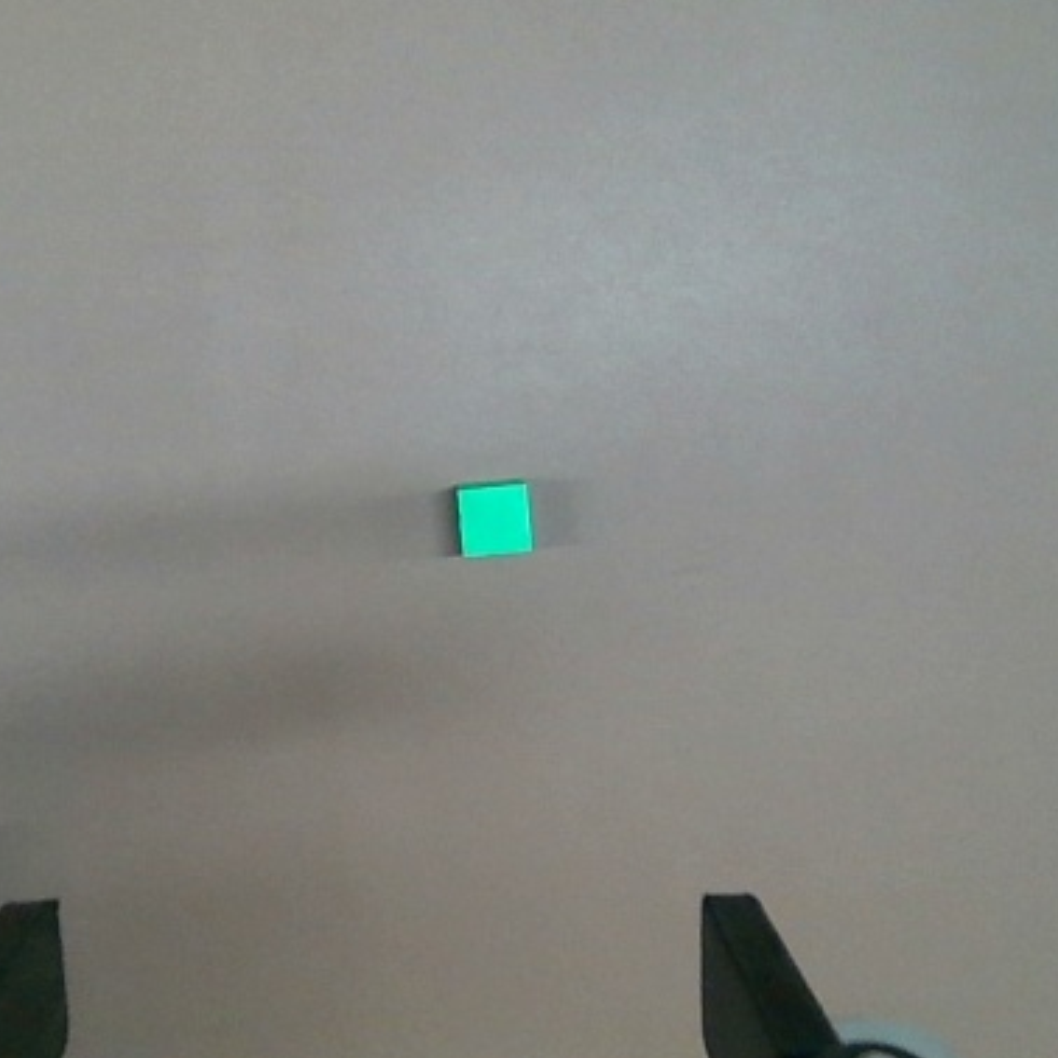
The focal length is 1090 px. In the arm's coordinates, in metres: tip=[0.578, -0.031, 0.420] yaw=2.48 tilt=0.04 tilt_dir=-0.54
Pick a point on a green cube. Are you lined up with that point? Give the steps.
Green cube: pixel (494, 505)
Going straight down, the gripper lands at: (455, 538)
Error right in the picture ≈ 0.020 m
Error up in the picture ≈ 0.020 m
Picture right, in the arm's axes = (cos(yaw), sin(yaw)) = (cos(2.48), sin(2.48)) = (-0.789, 0.614)
Picture up, in the arm's axes = (-sin(yaw), cos(yaw)) = (-0.614, -0.789)
Move = error right × picture right + error up × picture up = 0.020 × (-0.789, 0.614) + 0.020 × (-0.614, -0.789) = (-0.028, -0.004) m
New position = tip + move = (0.578, -0.031) + (-0.028, -0.004) = (0.550, -0.035) m
Length of the move = √((-0.028)² + (-0.004)²) = 0.028 m
Lined up (within 0.02 m)? 0.028 ≥ 0.02, so no
